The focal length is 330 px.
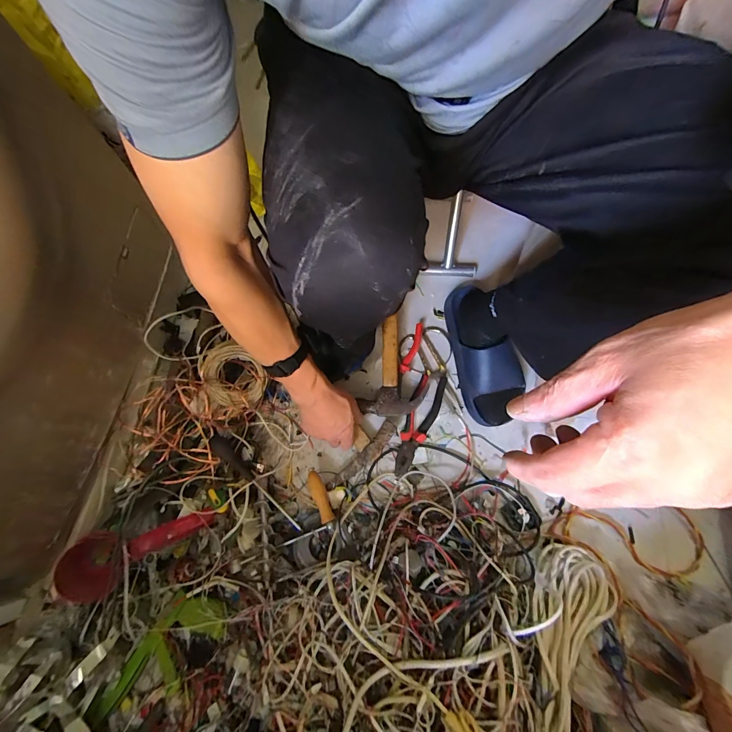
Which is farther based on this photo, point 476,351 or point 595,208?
point 476,351

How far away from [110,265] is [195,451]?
318 millimetres

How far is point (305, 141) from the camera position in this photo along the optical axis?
240 millimetres

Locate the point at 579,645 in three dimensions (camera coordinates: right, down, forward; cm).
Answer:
(31.5, 41.2, 49.3)

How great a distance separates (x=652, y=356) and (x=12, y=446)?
2.008ft

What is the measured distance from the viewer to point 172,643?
51.8 cm

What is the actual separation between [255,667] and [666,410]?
644 millimetres

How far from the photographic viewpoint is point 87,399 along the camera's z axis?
1.598ft

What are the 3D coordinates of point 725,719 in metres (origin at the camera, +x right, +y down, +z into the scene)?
(0.411, 0.404, 0.382)

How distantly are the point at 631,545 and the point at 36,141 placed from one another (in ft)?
3.328

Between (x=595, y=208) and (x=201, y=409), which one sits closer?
(x=595, y=208)

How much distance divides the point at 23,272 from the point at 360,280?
0.406 meters

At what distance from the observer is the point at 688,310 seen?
0.147m

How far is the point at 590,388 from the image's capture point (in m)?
0.166

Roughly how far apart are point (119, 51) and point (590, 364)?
0.296 metres

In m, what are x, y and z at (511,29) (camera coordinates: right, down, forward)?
(0.101, -0.234, 0.233)

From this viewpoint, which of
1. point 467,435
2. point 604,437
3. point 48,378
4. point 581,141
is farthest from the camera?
point 467,435

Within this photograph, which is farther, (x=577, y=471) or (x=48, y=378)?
(x=48, y=378)

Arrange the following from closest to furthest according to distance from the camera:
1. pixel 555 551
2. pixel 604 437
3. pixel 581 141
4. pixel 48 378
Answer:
pixel 604 437
pixel 581 141
pixel 48 378
pixel 555 551

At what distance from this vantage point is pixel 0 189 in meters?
0.344

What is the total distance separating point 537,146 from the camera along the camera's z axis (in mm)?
339

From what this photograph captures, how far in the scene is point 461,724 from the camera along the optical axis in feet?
1.256

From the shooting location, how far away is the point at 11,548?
44.1 centimetres
